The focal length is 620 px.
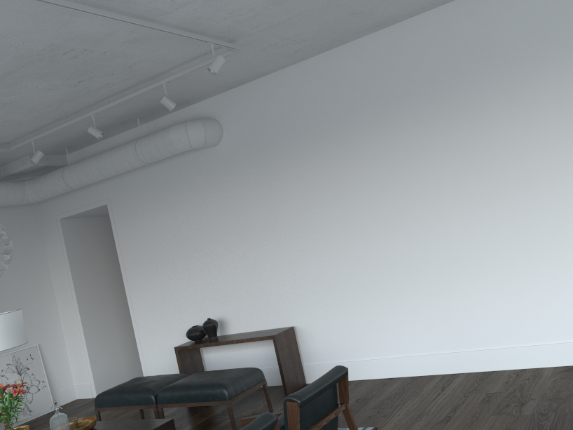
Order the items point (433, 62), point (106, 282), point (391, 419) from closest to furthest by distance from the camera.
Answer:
1. point (391, 419)
2. point (433, 62)
3. point (106, 282)

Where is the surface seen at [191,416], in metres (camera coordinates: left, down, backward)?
(0.95, 2.01, -6.17)

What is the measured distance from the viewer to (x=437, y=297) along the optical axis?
5.73 meters

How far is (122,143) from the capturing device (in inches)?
298

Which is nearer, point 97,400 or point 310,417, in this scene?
point 310,417

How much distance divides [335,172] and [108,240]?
423 cm

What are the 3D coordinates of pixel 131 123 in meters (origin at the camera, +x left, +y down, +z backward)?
(1.81, -1.06, -7.21)

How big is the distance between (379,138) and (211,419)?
311 centimetres

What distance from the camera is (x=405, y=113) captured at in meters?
5.74

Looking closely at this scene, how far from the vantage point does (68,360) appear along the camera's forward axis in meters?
8.42

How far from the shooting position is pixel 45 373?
8.00 metres

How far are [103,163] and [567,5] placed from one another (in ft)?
16.3

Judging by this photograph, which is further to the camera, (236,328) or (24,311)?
(24,311)

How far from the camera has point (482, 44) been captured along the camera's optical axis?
535cm

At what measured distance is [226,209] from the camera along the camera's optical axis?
6.86m

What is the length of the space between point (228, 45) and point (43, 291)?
16.3 feet

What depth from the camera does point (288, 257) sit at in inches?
256

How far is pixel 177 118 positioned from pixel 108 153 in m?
0.91

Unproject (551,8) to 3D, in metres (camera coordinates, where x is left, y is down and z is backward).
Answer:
(-2.12, -1.65, -5.06)

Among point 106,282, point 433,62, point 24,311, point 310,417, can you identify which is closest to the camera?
point 310,417

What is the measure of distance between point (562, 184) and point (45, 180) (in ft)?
19.3

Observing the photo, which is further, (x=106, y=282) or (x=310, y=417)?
(x=106, y=282)

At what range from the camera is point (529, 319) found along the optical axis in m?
5.33
